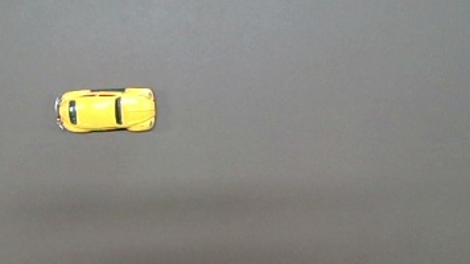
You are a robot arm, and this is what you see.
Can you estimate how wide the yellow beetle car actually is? 0.044 meters
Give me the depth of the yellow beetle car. 0.552 meters
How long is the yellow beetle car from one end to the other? 0.110 meters
